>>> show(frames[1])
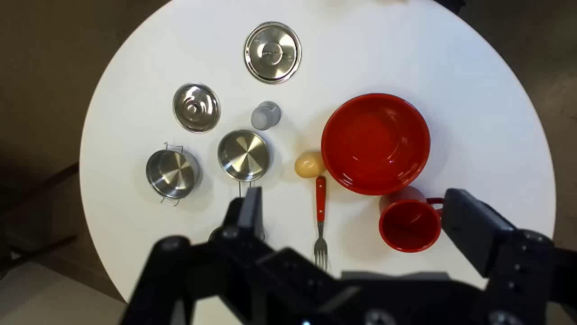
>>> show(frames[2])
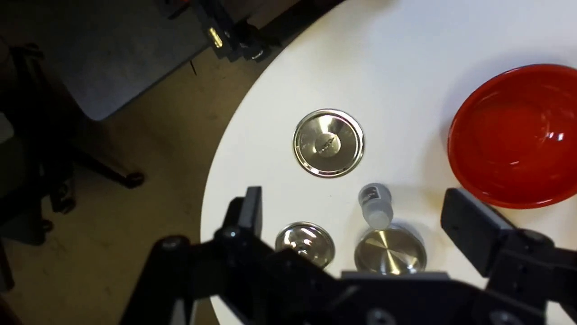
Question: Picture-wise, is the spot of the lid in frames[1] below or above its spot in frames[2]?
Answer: Above

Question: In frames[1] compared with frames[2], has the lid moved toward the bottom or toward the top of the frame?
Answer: Toward the top

